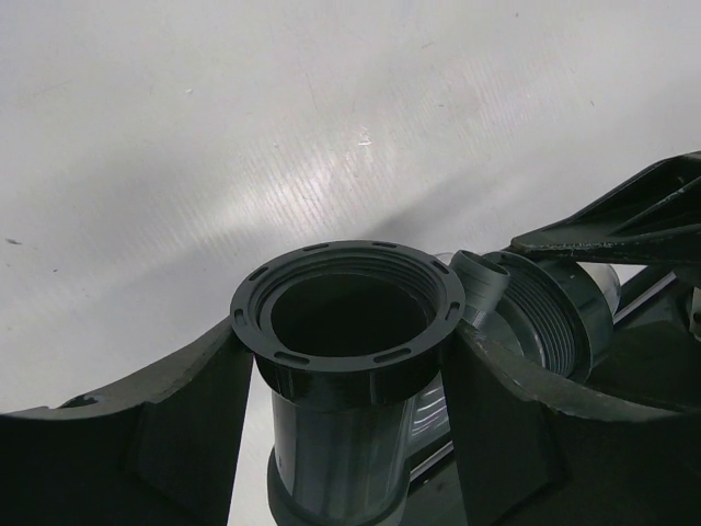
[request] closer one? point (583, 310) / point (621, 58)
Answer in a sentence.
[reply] That would be point (583, 310).
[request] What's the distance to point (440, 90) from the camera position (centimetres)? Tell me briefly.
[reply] Approximately 31.8 centimeters.
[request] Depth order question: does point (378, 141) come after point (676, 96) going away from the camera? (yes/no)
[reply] no
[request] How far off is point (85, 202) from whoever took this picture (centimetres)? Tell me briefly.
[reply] Depth: 25.6 centimeters.
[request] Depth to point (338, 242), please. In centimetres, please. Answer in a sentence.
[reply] Its depth is about 15.6 centimeters.
